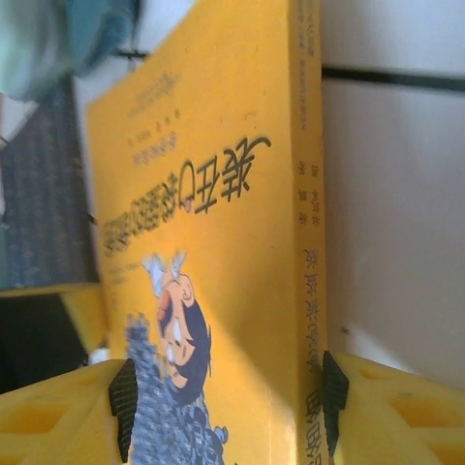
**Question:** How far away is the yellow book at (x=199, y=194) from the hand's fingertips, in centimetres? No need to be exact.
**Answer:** The gap between the jaw tips and the yellow book at (x=199, y=194) is about 6 cm.

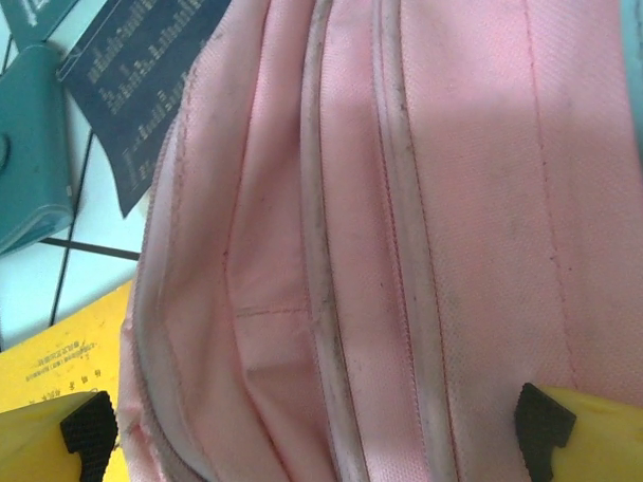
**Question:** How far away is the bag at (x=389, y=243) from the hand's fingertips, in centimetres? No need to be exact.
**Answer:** The gap between the jaw tips and the bag at (x=389, y=243) is about 4 cm.

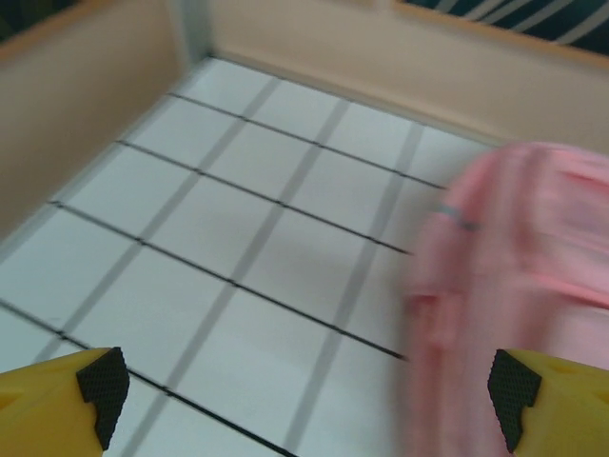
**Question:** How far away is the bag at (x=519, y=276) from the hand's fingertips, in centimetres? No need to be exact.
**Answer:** The gap between the jaw tips and the bag at (x=519, y=276) is about 21 cm.

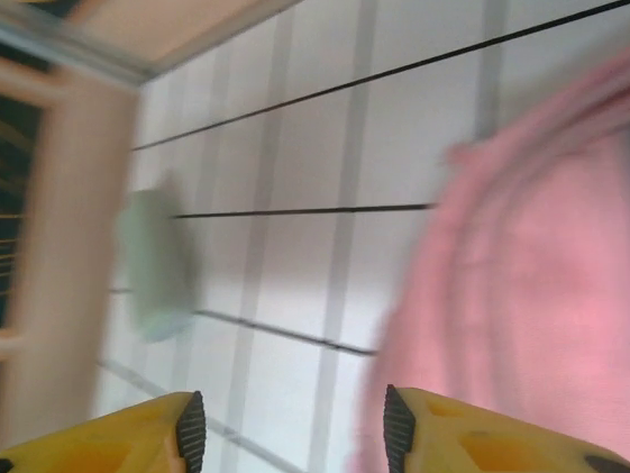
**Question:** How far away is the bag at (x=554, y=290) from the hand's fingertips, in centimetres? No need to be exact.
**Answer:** The gap between the jaw tips and the bag at (x=554, y=290) is about 18 cm.

